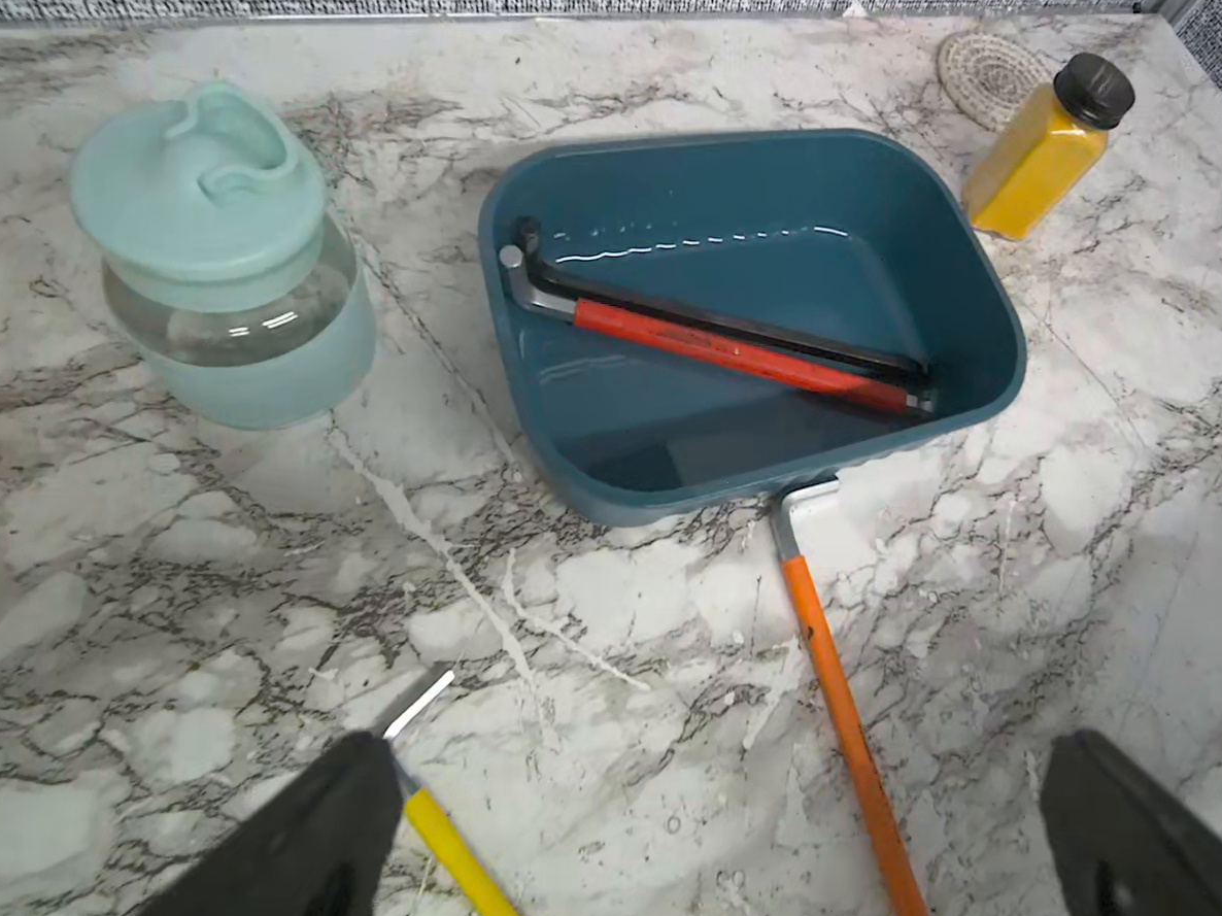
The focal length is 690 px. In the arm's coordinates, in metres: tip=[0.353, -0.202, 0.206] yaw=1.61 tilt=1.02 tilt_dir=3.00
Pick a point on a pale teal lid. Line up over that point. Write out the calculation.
Pale teal lid: at (196, 185)
Spot straight below the gripper: (564, 788)
Gap right in the image: about -0.135 m
Gap up in the image: about 0.145 m
Image right, in the arm's axes = (cos(yaw), sin(yaw)) = (cos(1.61), sin(1.61)) = (-0.039, 0.999)
Image up, in the arm's axes = (-sin(yaw), cos(yaw)) = (-0.999, -0.039)
Move = gap right * image right + gap up * image up = -0.135 * (-0.039, 0.999) + 0.145 * (-0.999, -0.039) = (-0.140, -0.141) m
Goal = tip + move = (0.353, -0.202) + (-0.140, -0.141) = (0.213, -0.343) m
Distance to move = sqrt((-0.140)^2 + (-0.141)^2) = 0.199 m
Lined up already (within 0.02 m)? 0.199 >= 0.02, so no
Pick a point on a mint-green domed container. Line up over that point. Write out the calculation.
Mint-green domed container: at (237, 297)
Spot straight below the gripper: (564, 788)
Gap right in the image: about -0.124 m
Gap up in the image: about 0.125 m
Image right, in the arm's axes = (cos(yaw), sin(yaw)) = (cos(1.61), sin(1.61)) = (-0.039, 0.999)
Image up, in the arm's axes = (-sin(yaw), cos(yaw)) = (-0.999, -0.039)
Move = gap right * image right + gap up * image up = -0.124 * (-0.039, 0.999) + 0.125 * (-0.999, -0.039) = (-0.120, -0.129) m
Goal = tip + move = (0.353, -0.202) + (-0.120, -0.129) = (0.233, -0.331) m
Distance to move = sqrt((-0.120)^2 + (-0.129)^2) = 0.176 m
Lined up already (within 0.02 m)? 0.176 >= 0.02, so no
